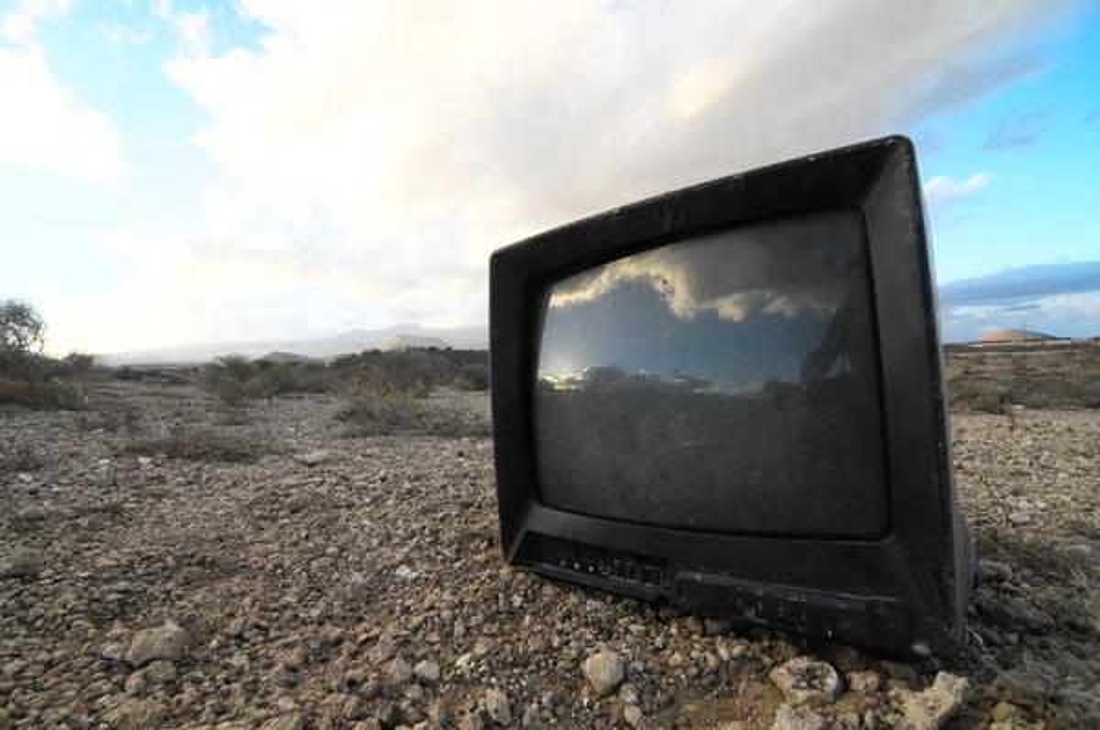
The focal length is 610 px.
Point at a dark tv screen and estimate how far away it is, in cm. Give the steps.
Pixel: (717, 386)
Endpoints: (534, 415), (875, 360)
Apparent span = √((875 - 534)² + (415 - 360)²) = 345 px
True span ≈ 25.9 cm
Depth = focal length · true span / apparent span = 610 · 25.9 / 345 = 45.8 cm
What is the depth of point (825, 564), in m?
0.421
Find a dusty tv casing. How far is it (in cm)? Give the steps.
Pixel: (754, 565)
Endpoints: (626, 210), (912, 653)
Apparent span = √((912 - 626)² + (653 - 210)²) = 527 px
True span ≈ 36.1 cm
Depth = focal length · true span / apparent span = 610 · 36.1 / 527 = 41.8 cm
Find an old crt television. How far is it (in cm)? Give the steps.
Pixel: (739, 404)
Endpoints: (538, 235), (967, 602)
Apparent span = √((967 - 538)² + (602 - 235)²) = 565 px
True span ≈ 41.3 cm
Depth = focal length · true span / apparent span = 610 · 41.3 / 565 = 44.6 cm
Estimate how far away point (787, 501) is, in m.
0.437
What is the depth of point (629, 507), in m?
0.513
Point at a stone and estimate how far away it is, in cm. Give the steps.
Pixel: (807, 681)
Endpoints: (769, 674), (838, 688)
Apparent span = √((838 - 769)² + (688 - 674)²) = 70 px
True span ≈ 4.9 cm
Depth = focal length · true span / apparent span = 610 · 4.9 / 70 = 42.7 cm
